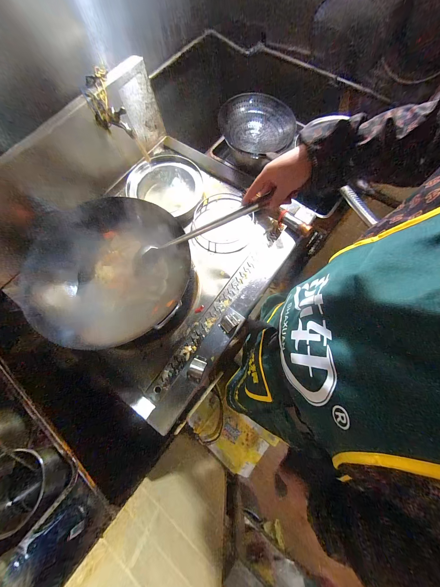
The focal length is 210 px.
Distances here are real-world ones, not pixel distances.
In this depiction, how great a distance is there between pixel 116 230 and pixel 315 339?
70.1cm

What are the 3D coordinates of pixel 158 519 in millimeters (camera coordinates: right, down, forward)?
(-165, 607, 568)

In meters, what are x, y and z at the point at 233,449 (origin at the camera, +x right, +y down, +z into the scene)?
(0.074, 0.865, 1.172)

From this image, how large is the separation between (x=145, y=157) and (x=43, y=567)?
1.167 m

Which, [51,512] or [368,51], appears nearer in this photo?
[51,512]

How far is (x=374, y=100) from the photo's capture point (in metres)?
0.913

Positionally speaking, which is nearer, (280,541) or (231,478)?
(280,541)

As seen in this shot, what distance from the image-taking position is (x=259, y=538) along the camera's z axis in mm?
886

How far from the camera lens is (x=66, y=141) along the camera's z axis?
0.738 m

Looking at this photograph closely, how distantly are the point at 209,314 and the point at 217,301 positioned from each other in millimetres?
56

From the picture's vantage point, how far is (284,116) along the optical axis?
892 mm

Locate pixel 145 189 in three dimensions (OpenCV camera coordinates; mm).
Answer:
(-322, -445, 910)

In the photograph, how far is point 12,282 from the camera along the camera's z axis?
765mm

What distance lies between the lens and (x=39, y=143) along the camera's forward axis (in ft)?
2.281

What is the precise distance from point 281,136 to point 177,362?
0.982m

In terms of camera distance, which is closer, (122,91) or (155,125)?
(122,91)

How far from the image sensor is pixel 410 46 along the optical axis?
2.467 ft

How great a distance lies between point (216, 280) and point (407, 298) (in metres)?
0.641

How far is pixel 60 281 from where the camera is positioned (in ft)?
2.087

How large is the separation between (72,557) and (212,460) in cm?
75.4

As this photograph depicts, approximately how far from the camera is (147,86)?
2.641 feet

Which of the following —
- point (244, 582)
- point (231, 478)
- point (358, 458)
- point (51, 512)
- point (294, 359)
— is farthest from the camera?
point (231, 478)

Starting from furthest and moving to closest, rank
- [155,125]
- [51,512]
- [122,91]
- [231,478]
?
[231,478], [155,125], [122,91], [51,512]
